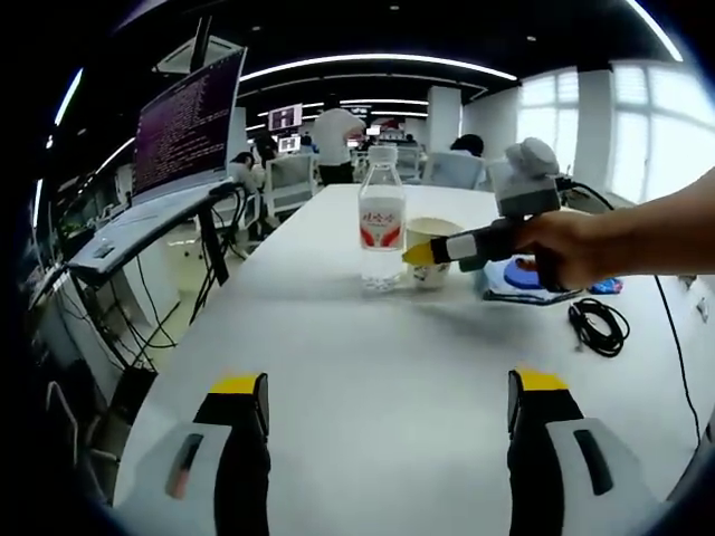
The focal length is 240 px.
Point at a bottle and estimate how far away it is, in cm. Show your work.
Position in the image: (381, 203)
Endpoints: (360, 218), (403, 218)
Apparent size = 403 − 360 = 43 px
Physical size ≈ 4.8 cm
Depth = focal length × physical size / apparent size = 240 × 4.8 / 43 = 26.8 cm
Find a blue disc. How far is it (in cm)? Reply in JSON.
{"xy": [525, 279], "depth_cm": 31.3}
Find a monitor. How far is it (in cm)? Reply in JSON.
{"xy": [284, 117], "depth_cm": 251.8}
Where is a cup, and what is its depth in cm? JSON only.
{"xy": [428, 276], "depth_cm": 29.5}
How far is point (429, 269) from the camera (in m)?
0.290
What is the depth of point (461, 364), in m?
0.205
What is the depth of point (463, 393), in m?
0.177
